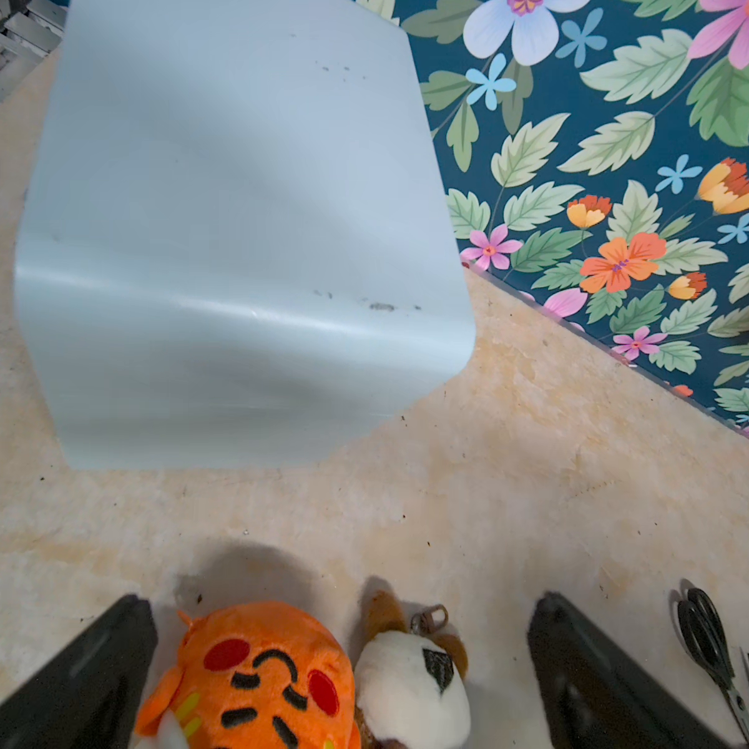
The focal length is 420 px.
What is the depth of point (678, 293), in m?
0.476
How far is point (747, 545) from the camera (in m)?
0.501
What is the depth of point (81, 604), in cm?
20.0
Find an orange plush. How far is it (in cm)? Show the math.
Position in the image: (258, 682)
Opposite edges: (165, 675), (352, 675)
Size in the image = 352 − 165 = 187 px
Actual size ≈ 8.3 cm
Distance = focal length × actual size / size in the image = 420 × 8.3 / 187 = 18.6 cm
